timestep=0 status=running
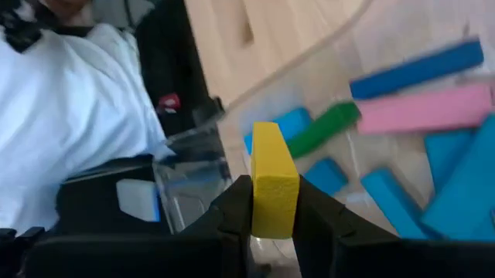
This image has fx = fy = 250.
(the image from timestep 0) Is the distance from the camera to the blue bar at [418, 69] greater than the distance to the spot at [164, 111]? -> no
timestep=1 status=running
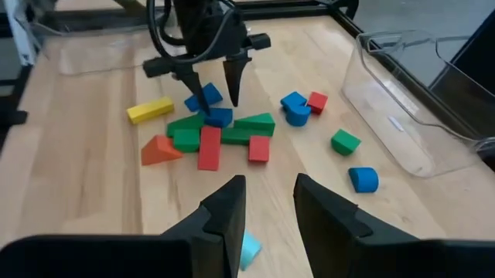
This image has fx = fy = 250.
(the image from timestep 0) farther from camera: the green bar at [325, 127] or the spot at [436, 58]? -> green bar at [325, 127]
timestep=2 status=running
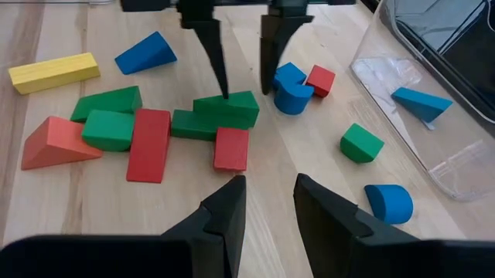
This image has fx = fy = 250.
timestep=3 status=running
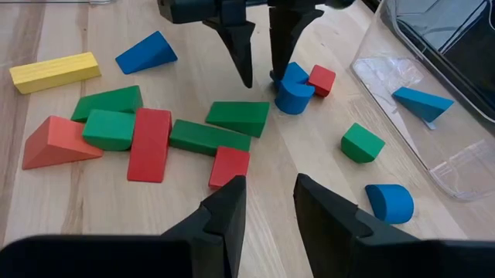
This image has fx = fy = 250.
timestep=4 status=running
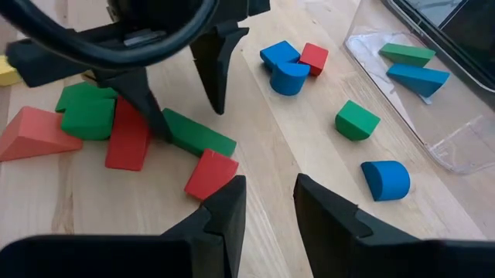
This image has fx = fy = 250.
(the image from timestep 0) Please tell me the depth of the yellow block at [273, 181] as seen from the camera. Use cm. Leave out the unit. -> 8.5
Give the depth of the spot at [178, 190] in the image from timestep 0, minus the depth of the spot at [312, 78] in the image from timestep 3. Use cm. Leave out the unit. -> -5.3
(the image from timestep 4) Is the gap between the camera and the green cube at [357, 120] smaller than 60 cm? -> yes
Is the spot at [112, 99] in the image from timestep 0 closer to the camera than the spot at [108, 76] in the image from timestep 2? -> no
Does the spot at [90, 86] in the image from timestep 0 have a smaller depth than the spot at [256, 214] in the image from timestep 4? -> no
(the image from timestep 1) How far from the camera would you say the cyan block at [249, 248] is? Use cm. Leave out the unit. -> 28.3
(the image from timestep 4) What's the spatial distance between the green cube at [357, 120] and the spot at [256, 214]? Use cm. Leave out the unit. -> 14.0
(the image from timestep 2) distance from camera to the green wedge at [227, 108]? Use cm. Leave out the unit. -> 24.8
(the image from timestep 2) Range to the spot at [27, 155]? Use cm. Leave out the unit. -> 20.2
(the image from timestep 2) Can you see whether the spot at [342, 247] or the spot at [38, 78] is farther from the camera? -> spot at [38, 78]
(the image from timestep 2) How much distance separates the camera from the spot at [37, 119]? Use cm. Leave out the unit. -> 22.9
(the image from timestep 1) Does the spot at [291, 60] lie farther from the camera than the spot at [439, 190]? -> yes
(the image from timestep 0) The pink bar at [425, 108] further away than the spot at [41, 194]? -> no
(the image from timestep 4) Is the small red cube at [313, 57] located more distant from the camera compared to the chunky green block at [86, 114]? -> yes
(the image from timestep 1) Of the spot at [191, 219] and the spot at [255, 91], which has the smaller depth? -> spot at [191, 219]
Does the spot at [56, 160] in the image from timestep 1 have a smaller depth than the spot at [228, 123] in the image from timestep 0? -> no
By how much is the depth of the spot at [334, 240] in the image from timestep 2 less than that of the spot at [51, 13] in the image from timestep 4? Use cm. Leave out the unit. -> 22.7
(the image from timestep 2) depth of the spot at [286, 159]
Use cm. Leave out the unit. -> 25.6
